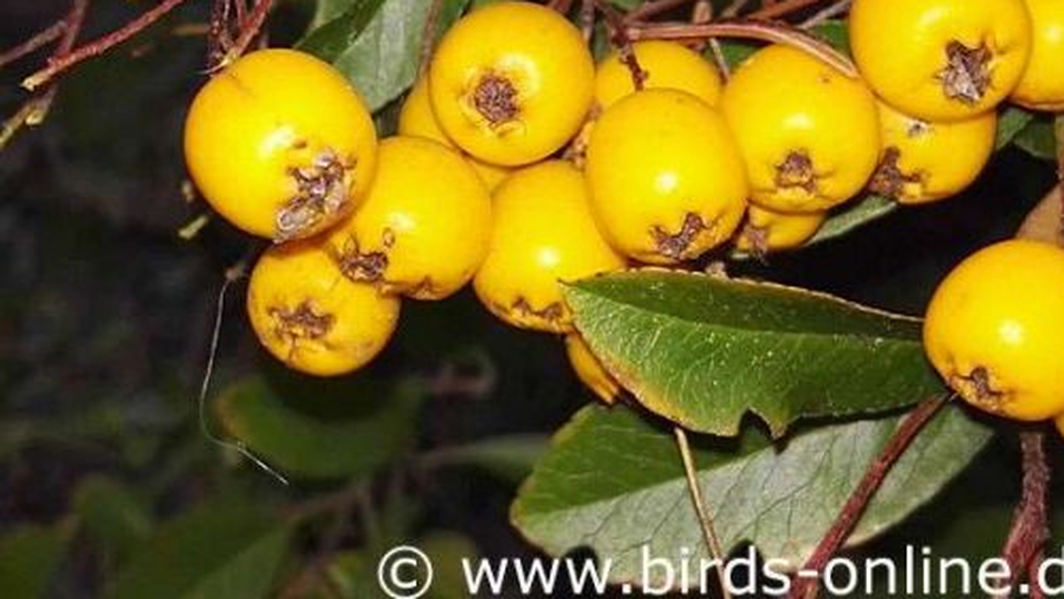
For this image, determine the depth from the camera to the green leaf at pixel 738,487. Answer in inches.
5.6 inches
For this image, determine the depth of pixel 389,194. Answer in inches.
4.8 inches
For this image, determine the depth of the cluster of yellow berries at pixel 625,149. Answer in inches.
4.8 inches
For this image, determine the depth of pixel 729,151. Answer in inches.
4.8 inches
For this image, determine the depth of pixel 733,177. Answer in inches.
4.8 inches
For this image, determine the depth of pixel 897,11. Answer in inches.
4.8 inches
